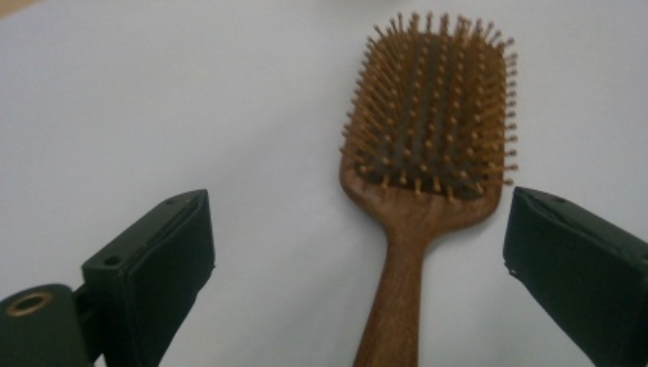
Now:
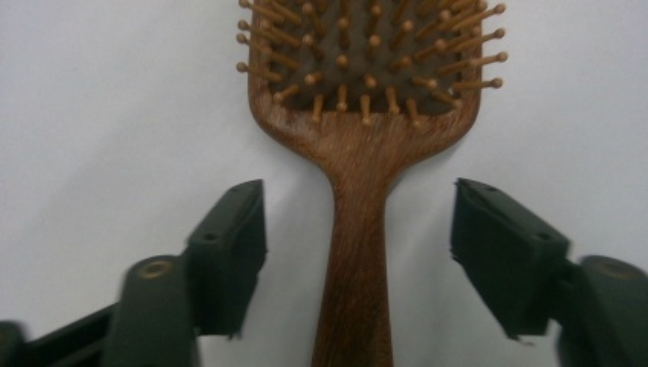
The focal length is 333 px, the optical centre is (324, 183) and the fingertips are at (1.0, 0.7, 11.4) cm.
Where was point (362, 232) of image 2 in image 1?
[405, 270]
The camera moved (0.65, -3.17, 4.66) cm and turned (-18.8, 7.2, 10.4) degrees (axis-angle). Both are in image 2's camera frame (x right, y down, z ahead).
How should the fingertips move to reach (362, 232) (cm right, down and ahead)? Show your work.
Same point in image 1: (405, 270)
Lens distortion: small
With the camera's turn undone = (405, 270) rotated by (18.8, -7.2, -10.4) degrees = (364, 147)
Parallax in y = 147 - 232 = -85 px
Pixels from centre = 147 - 183 = -36 px
Depth = (focal length × move down - pixels from centre × move ahead) / parallax = (333 × (-3.17) - (-36) × 4.66) / (-85) = (-1055.61 - (-167.76)) / (-85) = -887.85 / (-85) = 10.4 cm
Right of the camera = (x - centre x) × depth / focal length = (362 - 324) × 10.4 / 333 = 1.2 cm
Down from the camera = (y - centre y) × depth / focal length = (232 - 183) × 10.4 / 333 = 1.5 cm
Offset = (right, down, depth) - fingertips = (1.2, 1.5, 10.4) - (1.0, 0.7, 11.4) = (0.2, 0.8, -1.0) cm
Would closing now pinch that exact spot? yes
